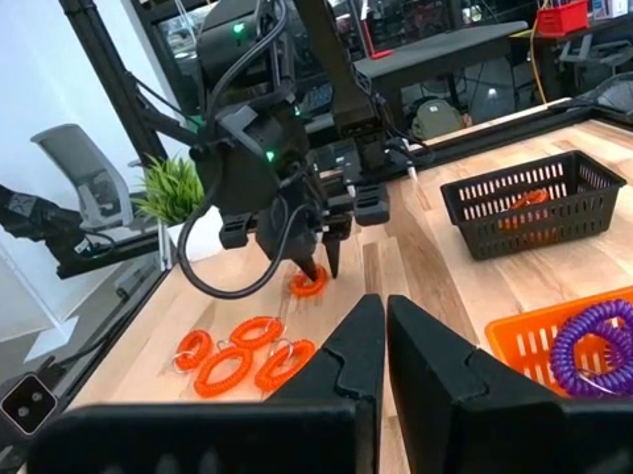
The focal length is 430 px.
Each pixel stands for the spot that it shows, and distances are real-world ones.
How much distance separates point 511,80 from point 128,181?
2885 mm

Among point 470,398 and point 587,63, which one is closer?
point 470,398

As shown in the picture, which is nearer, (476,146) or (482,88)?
(476,146)

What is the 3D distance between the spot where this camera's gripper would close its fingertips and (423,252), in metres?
0.39

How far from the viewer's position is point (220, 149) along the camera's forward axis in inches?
12.98

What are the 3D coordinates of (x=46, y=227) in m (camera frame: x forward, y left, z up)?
(0.823, 0.495, 0.018)

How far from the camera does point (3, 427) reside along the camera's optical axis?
0.40 metres

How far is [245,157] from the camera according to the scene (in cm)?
32.9

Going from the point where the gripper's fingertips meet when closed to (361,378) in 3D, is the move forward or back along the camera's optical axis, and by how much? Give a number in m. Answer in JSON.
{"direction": "back", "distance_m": 0.045}

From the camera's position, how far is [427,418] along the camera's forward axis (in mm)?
70

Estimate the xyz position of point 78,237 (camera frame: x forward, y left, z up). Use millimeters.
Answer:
(866, 462, -1)

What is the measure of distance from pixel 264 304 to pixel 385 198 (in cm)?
18.5

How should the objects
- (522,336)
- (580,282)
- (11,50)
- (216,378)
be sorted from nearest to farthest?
(522,336) → (580,282) → (216,378) → (11,50)

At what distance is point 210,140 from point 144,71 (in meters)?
3.93

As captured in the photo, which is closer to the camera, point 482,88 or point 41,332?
point 482,88

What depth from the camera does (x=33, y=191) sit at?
3.10 meters

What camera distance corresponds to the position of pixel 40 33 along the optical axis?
3.17 m

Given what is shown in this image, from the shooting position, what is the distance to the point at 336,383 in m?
0.06

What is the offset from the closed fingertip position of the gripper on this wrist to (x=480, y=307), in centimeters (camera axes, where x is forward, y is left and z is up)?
(25.4, -12.4, -4.3)

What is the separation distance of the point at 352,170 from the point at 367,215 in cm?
35.8

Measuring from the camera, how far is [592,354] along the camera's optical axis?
0.24m

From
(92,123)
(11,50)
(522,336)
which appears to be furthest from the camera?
(92,123)

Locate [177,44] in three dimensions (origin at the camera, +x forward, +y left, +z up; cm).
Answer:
(388.0, 122.6, 171.6)

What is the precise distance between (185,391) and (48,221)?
1.903ft

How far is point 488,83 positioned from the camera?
2.87 m

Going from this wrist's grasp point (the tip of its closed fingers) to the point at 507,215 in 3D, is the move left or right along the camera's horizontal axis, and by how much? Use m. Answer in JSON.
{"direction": "right", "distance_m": 0.160}

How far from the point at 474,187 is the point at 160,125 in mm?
530
